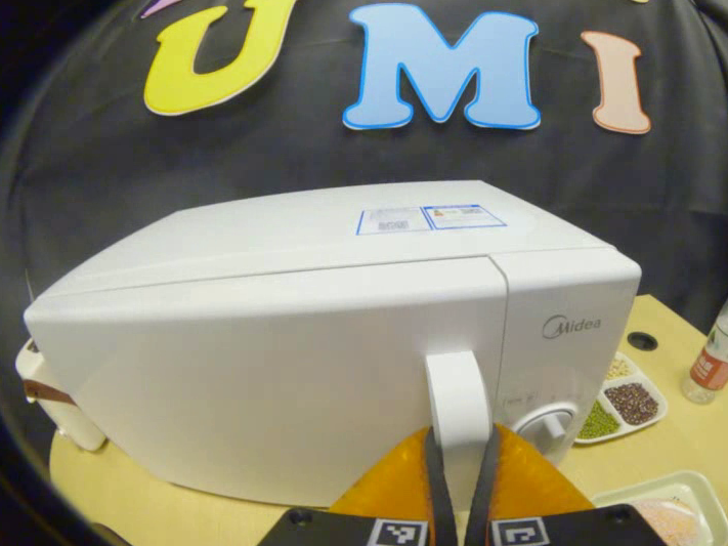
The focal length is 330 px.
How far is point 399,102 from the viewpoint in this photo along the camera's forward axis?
491 mm

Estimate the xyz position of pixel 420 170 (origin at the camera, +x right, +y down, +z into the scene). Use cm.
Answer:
(8.9, -20.3, 53.9)

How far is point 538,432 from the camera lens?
0.15m

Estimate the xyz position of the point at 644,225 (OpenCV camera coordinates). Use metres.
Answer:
(0.607, -0.132, 0.521)

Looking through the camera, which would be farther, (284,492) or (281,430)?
(284,492)

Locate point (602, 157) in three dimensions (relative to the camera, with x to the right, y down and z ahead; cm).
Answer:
(45.5, -27.8, 48.8)

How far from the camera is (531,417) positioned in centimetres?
14.9

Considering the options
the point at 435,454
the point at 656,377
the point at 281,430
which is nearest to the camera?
the point at 435,454

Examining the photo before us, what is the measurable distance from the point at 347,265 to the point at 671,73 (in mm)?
915

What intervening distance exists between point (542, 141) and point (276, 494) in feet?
2.25

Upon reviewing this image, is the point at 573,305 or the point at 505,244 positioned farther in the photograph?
the point at 505,244

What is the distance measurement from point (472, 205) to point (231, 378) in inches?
7.87

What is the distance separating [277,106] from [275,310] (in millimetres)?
522

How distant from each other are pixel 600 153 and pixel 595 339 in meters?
0.59

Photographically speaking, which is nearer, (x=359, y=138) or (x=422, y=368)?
(x=422, y=368)

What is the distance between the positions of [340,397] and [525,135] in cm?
58.1

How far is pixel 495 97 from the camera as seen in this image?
47.3cm

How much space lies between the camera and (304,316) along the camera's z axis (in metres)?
0.12

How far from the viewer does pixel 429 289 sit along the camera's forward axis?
11.8 centimetres

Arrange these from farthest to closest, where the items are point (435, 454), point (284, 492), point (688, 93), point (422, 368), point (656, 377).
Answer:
point (688, 93), point (656, 377), point (284, 492), point (422, 368), point (435, 454)

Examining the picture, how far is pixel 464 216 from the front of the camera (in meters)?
0.20

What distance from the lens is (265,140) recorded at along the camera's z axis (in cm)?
51.8

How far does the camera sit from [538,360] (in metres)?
0.13
